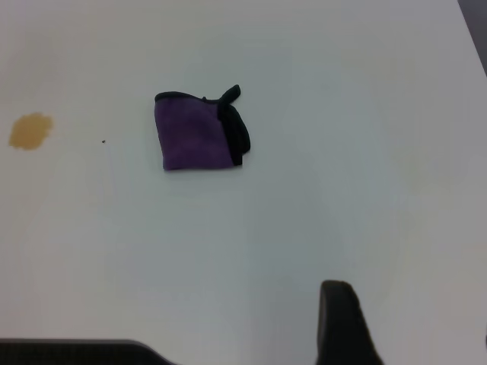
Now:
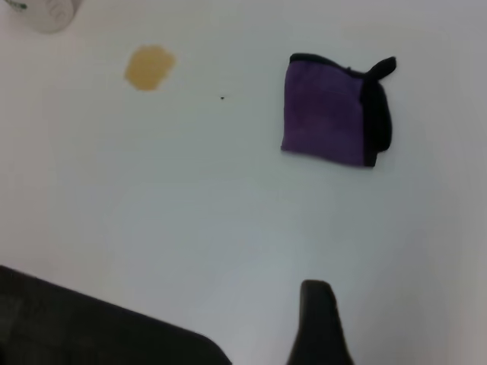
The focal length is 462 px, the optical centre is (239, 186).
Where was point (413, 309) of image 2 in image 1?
[300, 262]
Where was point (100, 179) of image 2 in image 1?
[0, 232]
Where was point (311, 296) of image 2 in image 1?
on the gripper
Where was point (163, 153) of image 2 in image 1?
[57, 196]
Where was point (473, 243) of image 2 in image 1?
[331, 202]
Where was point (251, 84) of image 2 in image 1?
[127, 126]
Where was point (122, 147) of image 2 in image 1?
[16, 200]
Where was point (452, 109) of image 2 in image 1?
[289, 113]
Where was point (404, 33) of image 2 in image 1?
[240, 69]
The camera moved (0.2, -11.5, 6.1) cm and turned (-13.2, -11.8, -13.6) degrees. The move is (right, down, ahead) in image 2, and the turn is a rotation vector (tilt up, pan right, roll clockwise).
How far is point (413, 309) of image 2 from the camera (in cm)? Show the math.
Same point in image 1: (300, 262)
Lens distortion: small
With the camera's turn undone = (300, 262) rotated by (13.2, 11.8, 13.6) degrees = (391, 181)
Disparity in y = 181 - 309 = -128 px
Pixels from centre = 181 - 186 = -5 px
Depth = (focal length × move down - pixels from centre × move ahead) / disparity = (462 × (-11.5) - (-5) × 6.1) / (-128) = (-5313 - (-30.5)) / (-128) = -5282.5 / (-128) = 41.3 cm
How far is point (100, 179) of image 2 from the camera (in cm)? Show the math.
Same point in image 1: (0, 232)
Lens distortion: small
With the camera's turn undone = (0, 232) rotated by (13.2, 11.8, 13.6) degrees = (116, 83)
Disparity in y = 83 - 179 = -96 px
Pixels from centre = 83 - 186 = -103 px
Depth = (focal length × move down - pixels from centre × move ahead) / disparity = (462 × (-11.5) - (-103) × 6.1) / (-96) = (-5313 - (-628.3)) / (-96) = -4684.7 / (-96) = 48.8 cm
